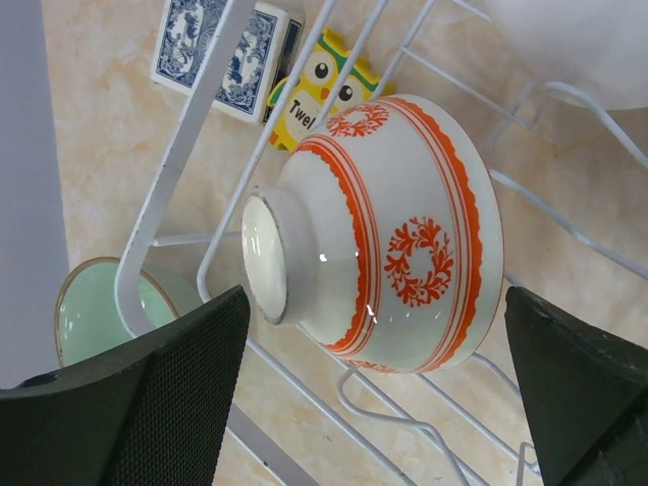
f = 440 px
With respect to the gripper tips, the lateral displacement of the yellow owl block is 1.0 inches to the left.
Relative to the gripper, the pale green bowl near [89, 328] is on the left.
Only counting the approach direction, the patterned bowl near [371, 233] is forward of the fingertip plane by 0.2 inches.
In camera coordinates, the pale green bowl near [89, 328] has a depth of 11.2 inches.
